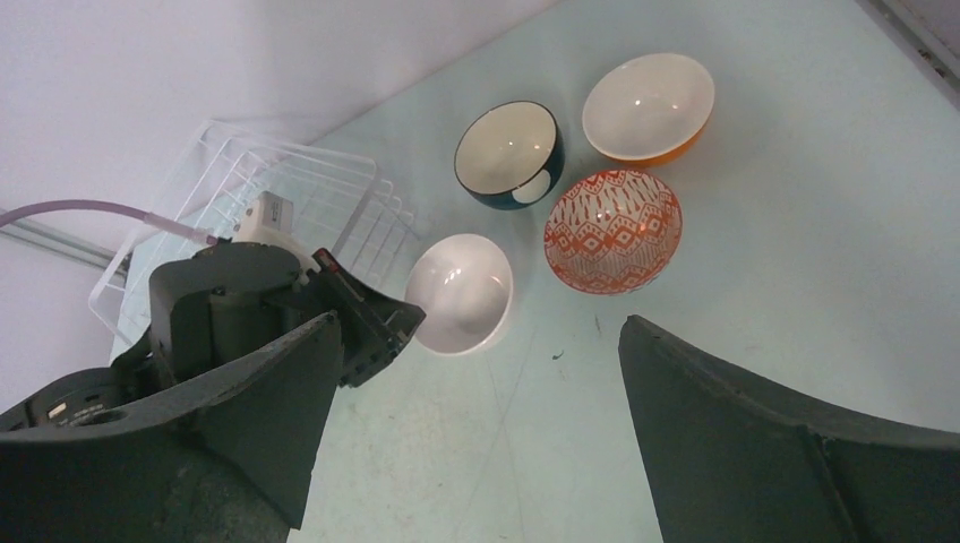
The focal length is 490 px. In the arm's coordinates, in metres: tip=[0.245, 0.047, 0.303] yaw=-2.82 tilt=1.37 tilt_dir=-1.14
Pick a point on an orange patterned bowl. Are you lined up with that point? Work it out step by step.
Orange patterned bowl: pixel (615, 223)
Spot straight below the gripper: (653, 436)
Gap right in the image ~ -0.004 m
Gap up in the image ~ 0.189 m
Image right, in the arm's axes = (cos(yaw), sin(yaw)) = (cos(-2.82), sin(-2.82)) = (-0.949, -0.316)
Image up, in the arm's axes = (-sin(yaw), cos(yaw)) = (0.316, -0.949)
Move = gap right * image right + gap up * image up = -0.004 * (-0.949, -0.316) + 0.189 * (0.316, -0.949) = (0.064, -0.178) m
New position = tip + move = (0.245, 0.047) + (0.064, -0.178) = (0.309, -0.131) m
Length of the move = sqrt(0.064**2 + (-0.178)**2) = 0.189 m
Lined up (within 0.02 m)? 0.189 >= 0.02, so no
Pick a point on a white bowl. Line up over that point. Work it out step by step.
White bowl: pixel (461, 276)
Spot straight below the gripper: (653, 436)
Gap right in the image ~ -0.149 m
Gap up in the image ~ 0.152 m
Image right, in the arm's axes = (cos(yaw), sin(yaw)) = (cos(-2.82), sin(-2.82)) = (-0.949, -0.316)
Image up, in the arm's axes = (-sin(yaw), cos(yaw)) = (0.316, -0.949)
Move = gap right * image right + gap up * image up = -0.149 * (-0.949, -0.316) + 0.152 * (0.316, -0.949) = (0.189, -0.097) m
New position = tip + move = (0.245, 0.047) + (0.189, -0.097) = (0.434, -0.050) m
Length of the move = sqrt(0.189**2 + (-0.097)**2) = 0.212 m
Lined up before the move (within 0.02 m)? 0.212 >= 0.02, so no
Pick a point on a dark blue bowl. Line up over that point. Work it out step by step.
Dark blue bowl: pixel (508, 161)
Spot straight below the gripper: (653, 436)
Gap right in the image ~ -0.107 m
Gap up in the image ~ 0.294 m
Image right, in the arm's axes = (cos(yaw), sin(yaw)) = (cos(-2.82), sin(-2.82)) = (-0.949, -0.316)
Image up, in the arm's axes = (-sin(yaw), cos(yaw)) = (0.316, -0.949)
Move = gap right * image right + gap up * image up = -0.107 * (-0.949, -0.316) + 0.294 * (0.316, -0.949) = (0.194, -0.245) m
New position = tip + move = (0.245, 0.047) + (0.194, -0.245) = (0.439, -0.198) m
Length of the move = sqrt(0.194**2 + (-0.245)**2) = 0.313 m
Lined up before the move (within 0.02 m)? 0.313 >= 0.02, so no
